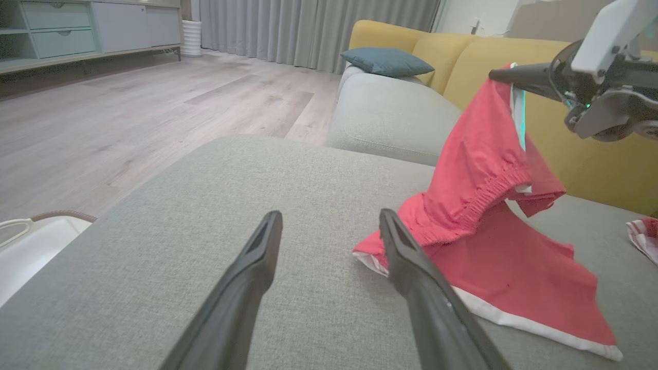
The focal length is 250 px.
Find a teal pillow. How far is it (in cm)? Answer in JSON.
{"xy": [380, 60], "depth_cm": 155.9}
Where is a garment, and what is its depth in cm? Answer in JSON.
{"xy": [522, 284], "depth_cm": 25.0}
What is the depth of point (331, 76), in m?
3.248
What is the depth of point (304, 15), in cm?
317.9
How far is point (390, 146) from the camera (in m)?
0.647
